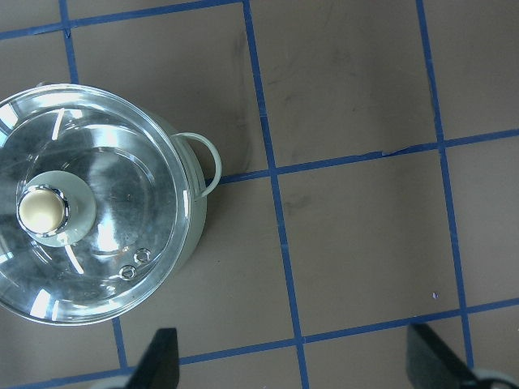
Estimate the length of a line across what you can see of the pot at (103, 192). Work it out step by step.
Actual size ≈ 22.3 cm
Edges: (110, 93), (110, 318)
Size in the image = 318 − 93 = 225 px
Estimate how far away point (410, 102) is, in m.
0.514
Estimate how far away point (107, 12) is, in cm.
49.5
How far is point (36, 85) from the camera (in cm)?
49.6
